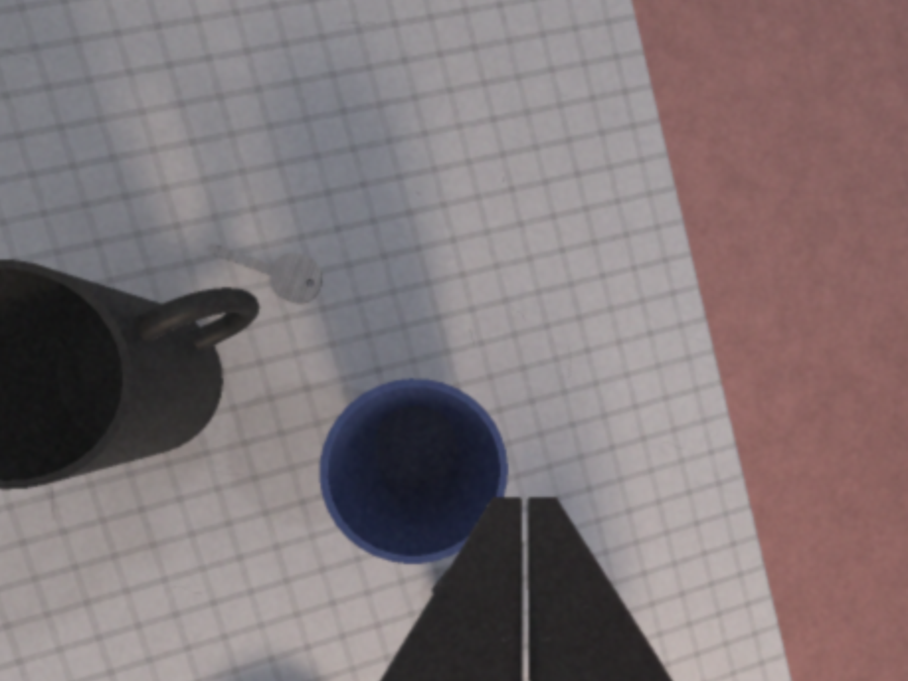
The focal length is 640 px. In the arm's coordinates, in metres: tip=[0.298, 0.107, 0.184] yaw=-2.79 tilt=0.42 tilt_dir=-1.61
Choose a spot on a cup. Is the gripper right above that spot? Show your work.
Cup: pixel (412, 470)
Going straight down, the gripper lands at: (458, 434)
Gap right in the picture ≈ -0.024 m
Gap up in the picture ≈ -0.018 m
Picture right, in the arm's axes = (cos(yaw), sin(yaw)) = (cos(-2.79), sin(-2.79)) = (-0.939, -0.344)
Picture up, in the arm's axes = (-sin(yaw), cos(yaw)) = (0.344, -0.939)
Move = gap right × picture right + gap up × picture up = -0.024 × (-0.939, -0.344) + (-0.018) × (0.344, -0.939) = (0.016, 0.025) m
New position = tip + move = (0.298, 0.107) + (0.016, 0.025) = (0.314, 0.132) m
Distance to move = √(0.016² + 0.025²) = 0.030 m
Lined up (within 0.02 m)? 0.030 ≥ 0.02, so no
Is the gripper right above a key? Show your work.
Key: pixel (281, 274)
Going straight down, the gripper lands at: (458, 434)
Gap right in the picture ≈ -0.086 m
Gap up in the picture ≈ 0.082 m
Picture right, in the arm's axes = (cos(yaw), sin(yaw)) = (cos(-2.79), sin(-2.79)) = (-0.939, -0.344)
Picture up, in the arm's axes = (-sin(yaw), cos(yaw)) = (0.344, -0.939)
Move = gap right × picture right + gap up × picture up = -0.086 × (-0.939, -0.344) + 0.082 × (0.344, -0.939) = (0.109, -0.047) m
New position = tip + move = (0.298, 0.107) + (0.109, -0.047) = (0.407, 0.060) m
Distance to move = √(0.109² + (-0.047)²) = 0.119 m
Lined up (within 0.02 m)? 0.119 ≥ 0.02, so no
